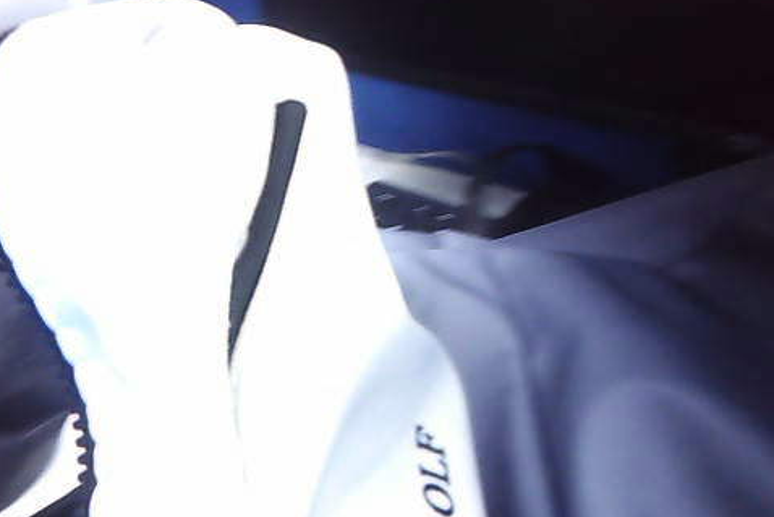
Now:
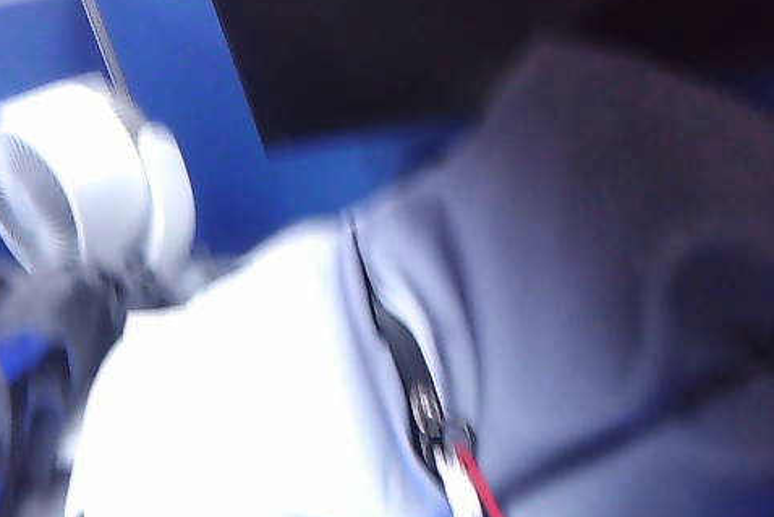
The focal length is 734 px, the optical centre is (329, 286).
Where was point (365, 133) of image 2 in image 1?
[429, 89]
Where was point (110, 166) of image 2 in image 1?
[28, 19]
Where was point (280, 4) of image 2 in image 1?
out of view
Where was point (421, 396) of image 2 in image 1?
out of view
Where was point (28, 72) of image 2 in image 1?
out of view
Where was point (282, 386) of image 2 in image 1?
out of view
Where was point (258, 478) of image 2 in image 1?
out of view
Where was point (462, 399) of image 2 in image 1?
out of view
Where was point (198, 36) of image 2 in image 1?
out of view
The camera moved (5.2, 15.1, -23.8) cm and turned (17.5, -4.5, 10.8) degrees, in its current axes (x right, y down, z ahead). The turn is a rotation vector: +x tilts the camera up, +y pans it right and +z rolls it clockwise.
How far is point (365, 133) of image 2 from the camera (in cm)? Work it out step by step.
Match in image 1: (429, 89)
Lens distortion: small
Corrected for the turn = (429, 89) rotated by (-17.5, 4.5, -10.8) degrees = (467, 295)
Parallax in y = 295 − 133 = 162 px
Pixels from centre = 295 − 286 = 9 px
Depth = (focal length × move down − pixels from centre × move ahead) ÷ parallax = (734 × 15.1 − 9 × (-23.8)) ÷ 162 = (11083.4 − (-214.2)) ÷ 162 = 11297.6 ÷ 162 = 69.7 cm
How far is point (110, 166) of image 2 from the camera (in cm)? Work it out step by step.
Match in image 1: (28, 19)
Lens distortion: small
Corrected for the turn = (28, 19) rotated by (-17.5, 4.5, -10.8) degrees = (85, 307)
Parallax in y = 307 − 166 = 141 px
Pixels from centre = 307 − 286 = 21 px
Depth = (focal length × move down − pixels from centre × move ahead) ÷ parallax = (734 × 15.1 − 21 × (-23.8)) ÷ 141 = (11083.4 − (-499.8)) ÷ 141 = 11583.2 ÷ 141 = 82.2 cm
